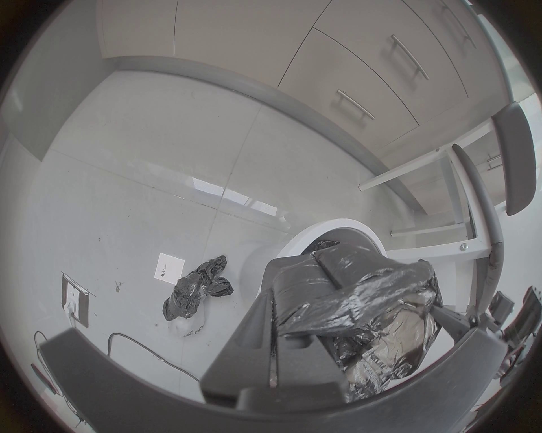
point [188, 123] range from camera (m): 0.363
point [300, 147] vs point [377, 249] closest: point [377, 249]
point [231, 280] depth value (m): 0.332
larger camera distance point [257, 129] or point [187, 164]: point [257, 129]
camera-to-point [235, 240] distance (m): 0.356
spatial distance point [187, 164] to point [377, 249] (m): 0.458
